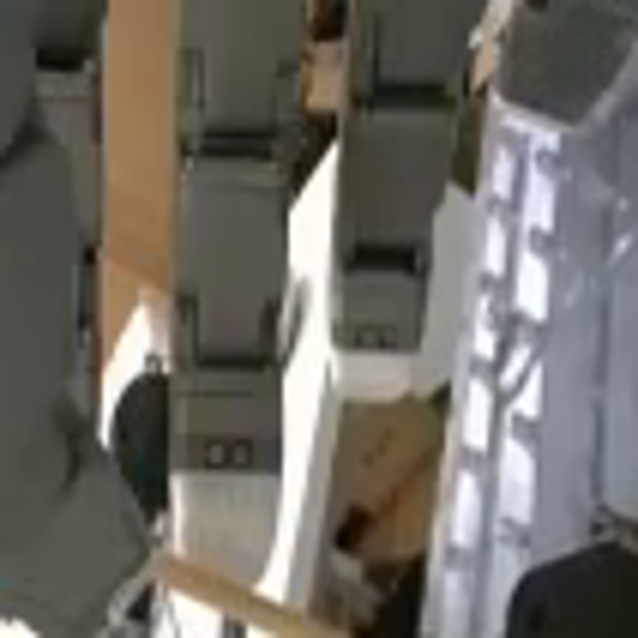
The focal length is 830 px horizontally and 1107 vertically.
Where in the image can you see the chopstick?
(285, 622)

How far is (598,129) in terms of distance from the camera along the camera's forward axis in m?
0.27

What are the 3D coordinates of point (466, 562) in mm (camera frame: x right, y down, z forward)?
(43, 55, 252)

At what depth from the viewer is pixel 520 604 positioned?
204mm

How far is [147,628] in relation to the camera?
2.775 ft

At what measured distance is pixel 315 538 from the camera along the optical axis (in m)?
0.56

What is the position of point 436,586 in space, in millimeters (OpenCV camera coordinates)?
(35, 62, 254)

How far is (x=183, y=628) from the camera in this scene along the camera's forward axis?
71.5cm

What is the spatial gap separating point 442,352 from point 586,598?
526 mm

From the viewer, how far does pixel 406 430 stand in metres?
2.03

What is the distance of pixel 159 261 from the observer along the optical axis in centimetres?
296.3

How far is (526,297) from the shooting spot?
0.27m
